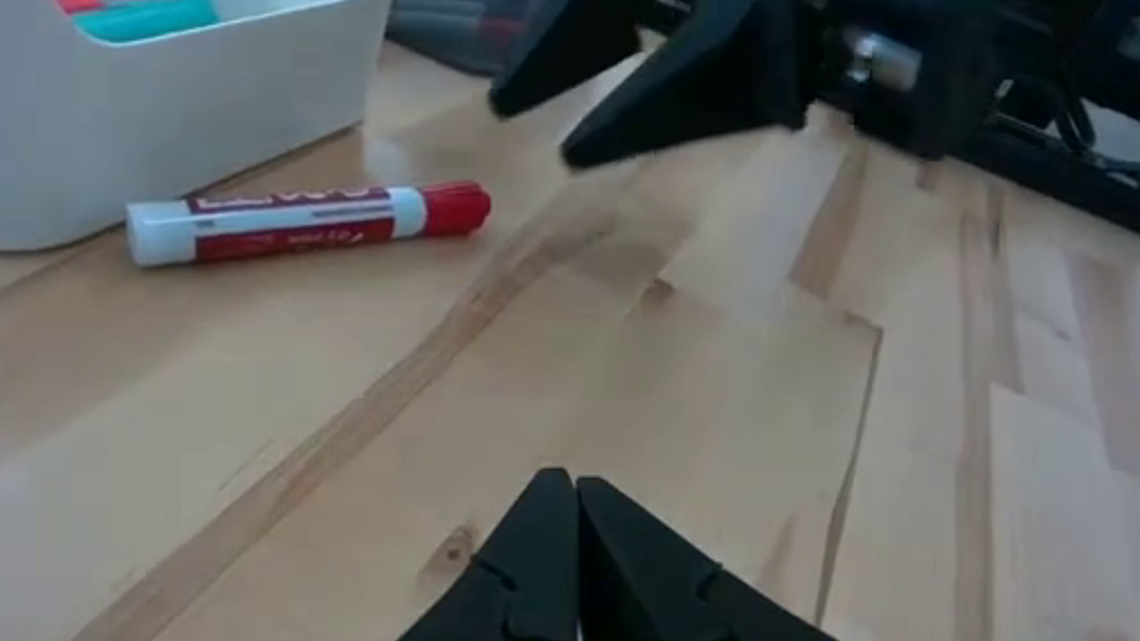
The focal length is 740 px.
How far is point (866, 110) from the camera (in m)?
0.225
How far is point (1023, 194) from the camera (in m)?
0.462
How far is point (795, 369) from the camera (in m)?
0.258
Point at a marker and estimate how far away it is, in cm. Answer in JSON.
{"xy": [194, 230], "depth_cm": 21.3}
